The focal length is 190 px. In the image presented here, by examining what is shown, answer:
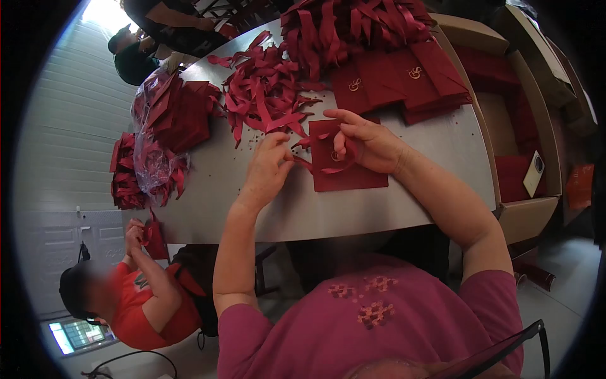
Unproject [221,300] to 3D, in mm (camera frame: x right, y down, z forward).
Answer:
(-177, 198, 320)

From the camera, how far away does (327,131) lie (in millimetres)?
343

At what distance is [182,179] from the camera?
1.546ft

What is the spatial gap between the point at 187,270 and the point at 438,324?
2.721 feet

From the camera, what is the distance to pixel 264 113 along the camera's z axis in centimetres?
39.9

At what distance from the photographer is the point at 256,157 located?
0.319 m

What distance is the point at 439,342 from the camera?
0.452 ft

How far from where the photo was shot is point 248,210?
31.0cm

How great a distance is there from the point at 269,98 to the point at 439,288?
501 mm

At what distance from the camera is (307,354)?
18.7cm

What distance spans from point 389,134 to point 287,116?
8.85 inches

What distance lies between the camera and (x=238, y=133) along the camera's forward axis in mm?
436

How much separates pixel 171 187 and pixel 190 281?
365 millimetres

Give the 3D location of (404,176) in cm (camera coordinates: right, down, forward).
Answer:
(16.0, -4.1, 30.1)

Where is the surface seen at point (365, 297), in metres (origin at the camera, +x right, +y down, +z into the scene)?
(0.089, 0.155, 0.276)

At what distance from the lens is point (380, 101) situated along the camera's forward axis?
12.15 inches

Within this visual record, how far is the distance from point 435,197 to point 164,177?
25.09 inches
